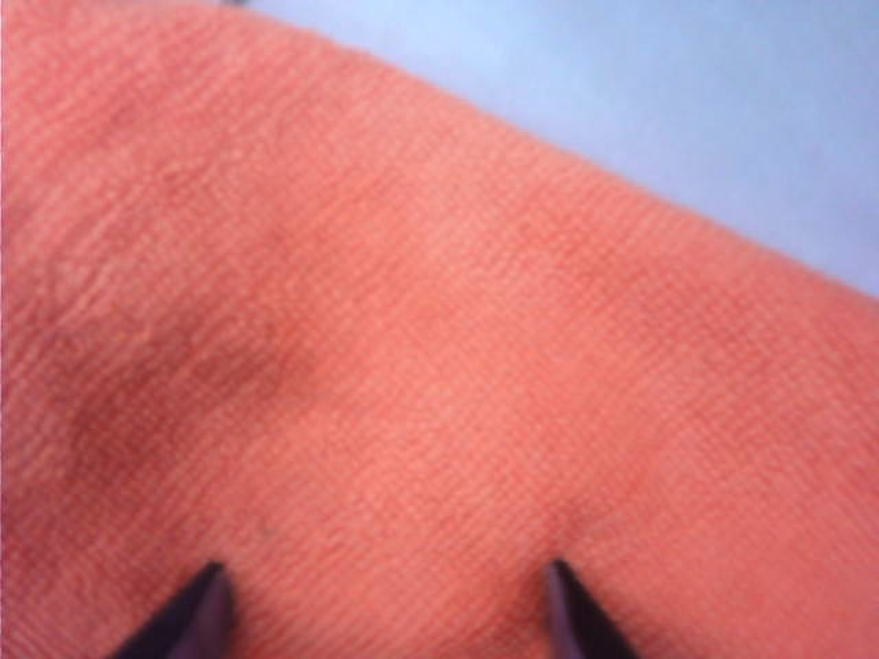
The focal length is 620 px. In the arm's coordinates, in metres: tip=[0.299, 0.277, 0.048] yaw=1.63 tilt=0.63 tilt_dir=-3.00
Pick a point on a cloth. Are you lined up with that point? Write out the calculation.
Cloth: at (411, 345)
Spot straight below the gripper: (393, 562)
Gap right in the picture ≈ 0.002 m
Gap up in the picture ≈ 0.035 m
Picture right, in the arm's axes = (cos(yaw), sin(yaw)) = (cos(1.63), sin(1.63)) = (-0.059, 0.998)
Picture up, in the arm's axes = (-sin(yaw), cos(yaw)) = (-0.998, -0.059)
Move = gap right × picture right + gap up × picture up = 0.002 × (-0.059, 0.998) + 0.035 × (-0.998, -0.059) = (-0.035, 0.000) m
Goal = tip + move = (0.299, 0.277) + (-0.035, 0.000) = (0.264, 0.277) m
Length of the move = √((-0.035)² + 0.000²) = 0.035 m
Lined up (within 0.02 m)? 0.035 ≥ 0.02, so no
